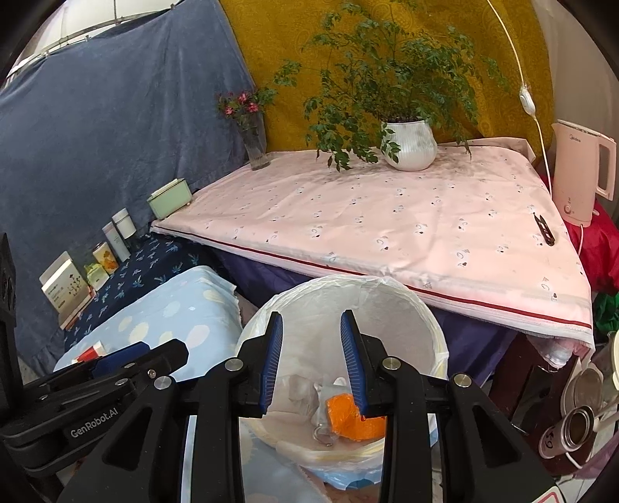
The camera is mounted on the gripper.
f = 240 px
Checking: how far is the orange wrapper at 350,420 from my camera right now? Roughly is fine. 32 cm
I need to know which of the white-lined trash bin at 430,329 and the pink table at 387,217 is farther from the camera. The pink table
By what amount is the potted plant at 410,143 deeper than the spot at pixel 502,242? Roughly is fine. 24 cm
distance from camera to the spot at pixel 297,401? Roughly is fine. 34 cm
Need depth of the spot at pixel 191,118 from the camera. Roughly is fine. 91 cm
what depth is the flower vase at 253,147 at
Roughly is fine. 105 cm
